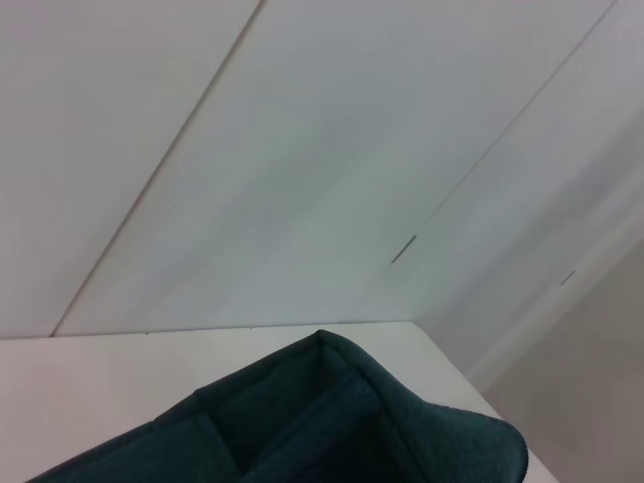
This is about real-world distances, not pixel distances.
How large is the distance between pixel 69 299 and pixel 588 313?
146.9cm

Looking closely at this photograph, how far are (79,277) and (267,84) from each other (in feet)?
0.62

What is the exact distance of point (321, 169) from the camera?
0.50 meters

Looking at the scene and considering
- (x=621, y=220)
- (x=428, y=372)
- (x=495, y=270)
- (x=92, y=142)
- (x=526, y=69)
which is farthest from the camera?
(x=621, y=220)

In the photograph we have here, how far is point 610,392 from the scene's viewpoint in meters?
1.58

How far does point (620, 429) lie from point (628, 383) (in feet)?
0.39

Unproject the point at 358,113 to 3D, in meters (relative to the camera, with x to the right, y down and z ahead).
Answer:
(0.033, -0.102, 0.477)

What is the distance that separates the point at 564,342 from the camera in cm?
163.8

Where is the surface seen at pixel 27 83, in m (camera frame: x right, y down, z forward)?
(-0.143, -0.080, 0.307)

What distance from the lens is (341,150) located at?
50.1 centimetres

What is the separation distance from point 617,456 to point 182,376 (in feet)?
4.69

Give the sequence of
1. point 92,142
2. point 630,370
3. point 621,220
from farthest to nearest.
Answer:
point 630,370 > point 621,220 > point 92,142

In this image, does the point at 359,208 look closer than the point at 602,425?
Yes

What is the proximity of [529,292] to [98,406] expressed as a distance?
98.8 cm

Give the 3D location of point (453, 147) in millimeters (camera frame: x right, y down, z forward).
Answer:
(136, -96, 607)

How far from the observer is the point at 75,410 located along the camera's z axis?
42.5cm

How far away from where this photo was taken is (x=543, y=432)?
5.442 ft

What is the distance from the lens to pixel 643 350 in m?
1.54

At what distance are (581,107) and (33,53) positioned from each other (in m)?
0.61

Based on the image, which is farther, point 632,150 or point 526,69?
point 632,150

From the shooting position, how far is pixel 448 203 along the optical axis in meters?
0.70

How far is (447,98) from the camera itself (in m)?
0.54
